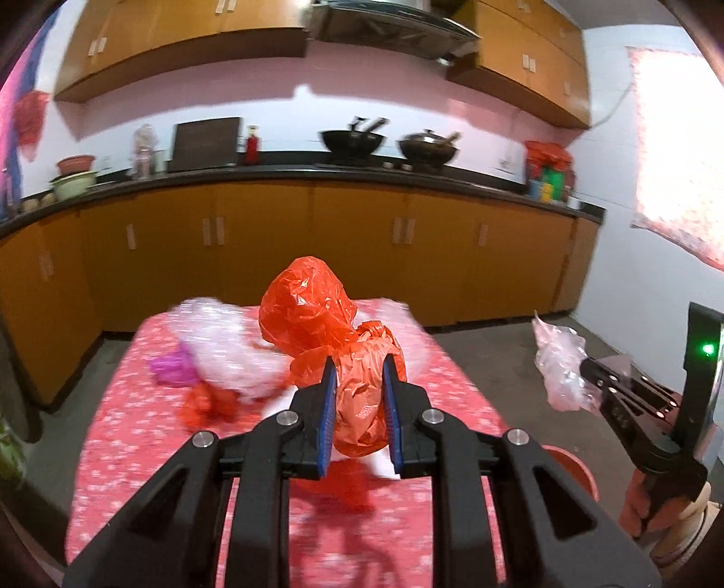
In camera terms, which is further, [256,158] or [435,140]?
[256,158]

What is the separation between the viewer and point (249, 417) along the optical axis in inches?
11.55

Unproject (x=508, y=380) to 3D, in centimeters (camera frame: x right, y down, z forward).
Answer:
(66.7, 39.1, 110.1)

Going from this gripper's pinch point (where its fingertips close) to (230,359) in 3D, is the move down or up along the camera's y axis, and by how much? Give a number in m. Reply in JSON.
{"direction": "down", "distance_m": 0.030}

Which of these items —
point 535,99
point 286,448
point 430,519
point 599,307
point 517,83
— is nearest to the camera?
point 286,448

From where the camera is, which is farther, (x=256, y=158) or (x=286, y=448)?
(x=256, y=158)

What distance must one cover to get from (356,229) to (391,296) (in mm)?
352

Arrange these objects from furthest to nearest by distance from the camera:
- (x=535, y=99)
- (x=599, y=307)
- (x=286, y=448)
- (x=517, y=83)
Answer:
(x=599, y=307), (x=535, y=99), (x=517, y=83), (x=286, y=448)

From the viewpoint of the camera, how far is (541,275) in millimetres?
1421

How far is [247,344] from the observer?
27.3cm

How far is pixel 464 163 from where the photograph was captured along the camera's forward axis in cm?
160.1

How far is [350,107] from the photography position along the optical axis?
1.328 m

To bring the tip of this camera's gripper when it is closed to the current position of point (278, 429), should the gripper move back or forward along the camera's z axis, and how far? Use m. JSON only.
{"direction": "back", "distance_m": 0.059}

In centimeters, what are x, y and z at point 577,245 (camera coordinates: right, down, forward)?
(139.8, -31.7, 138.8)

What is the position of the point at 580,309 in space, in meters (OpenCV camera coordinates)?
(1.639, 0.115, 1.618)

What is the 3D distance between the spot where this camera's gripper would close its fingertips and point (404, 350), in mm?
235

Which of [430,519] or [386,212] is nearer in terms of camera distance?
[430,519]

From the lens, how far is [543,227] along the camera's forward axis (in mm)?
1279

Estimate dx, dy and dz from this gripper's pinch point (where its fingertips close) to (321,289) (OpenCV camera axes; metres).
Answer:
(-0.024, -0.038, 0.033)

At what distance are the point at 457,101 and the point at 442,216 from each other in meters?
0.989

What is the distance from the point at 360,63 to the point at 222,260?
1350mm

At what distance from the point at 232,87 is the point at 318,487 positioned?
1764 millimetres

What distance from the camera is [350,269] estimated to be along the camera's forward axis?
114.8cm

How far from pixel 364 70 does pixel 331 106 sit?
0.312m

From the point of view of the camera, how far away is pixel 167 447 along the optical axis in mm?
224

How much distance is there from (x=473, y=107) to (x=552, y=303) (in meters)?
1.417

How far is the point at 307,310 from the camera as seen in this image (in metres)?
0.149
